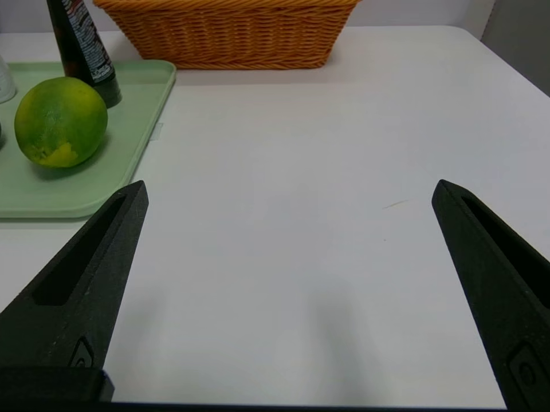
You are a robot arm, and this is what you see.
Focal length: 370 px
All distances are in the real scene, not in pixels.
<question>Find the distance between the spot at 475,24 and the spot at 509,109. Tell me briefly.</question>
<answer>Roughly 28.8 cm in a straight line.</answer>
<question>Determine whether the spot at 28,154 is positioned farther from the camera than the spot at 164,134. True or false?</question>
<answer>false</answer>
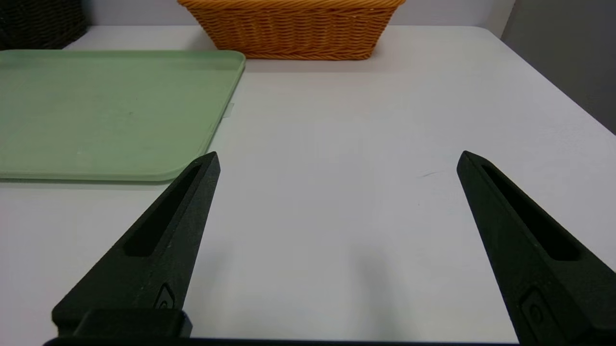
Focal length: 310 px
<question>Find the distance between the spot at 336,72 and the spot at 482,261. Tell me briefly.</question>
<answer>Roughly 29.6 cm in a straight line.</answer>
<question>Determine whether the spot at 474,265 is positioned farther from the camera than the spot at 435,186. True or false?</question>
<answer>false</answer>
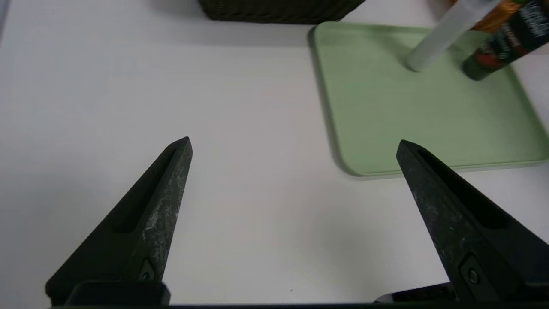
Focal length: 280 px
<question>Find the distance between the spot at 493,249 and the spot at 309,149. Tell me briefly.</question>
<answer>Roughly 31.0 cm in a straight line.</answer>
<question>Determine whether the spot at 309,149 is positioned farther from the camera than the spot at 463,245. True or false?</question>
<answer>true</answer>
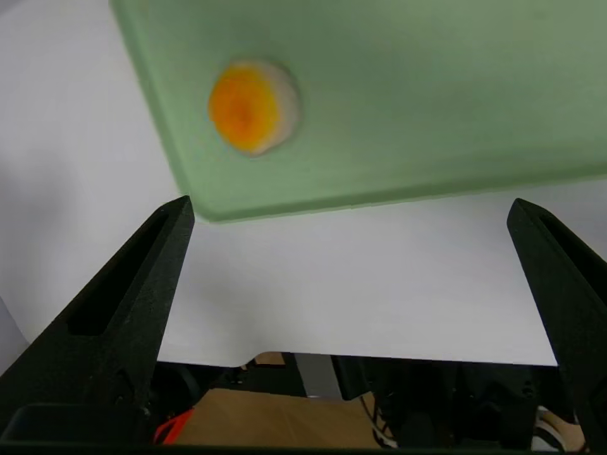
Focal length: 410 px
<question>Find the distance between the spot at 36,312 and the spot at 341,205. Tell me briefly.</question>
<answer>Roughly 50.0 cm in a straight line.</answer>
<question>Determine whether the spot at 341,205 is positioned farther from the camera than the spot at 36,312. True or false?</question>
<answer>false</answer>
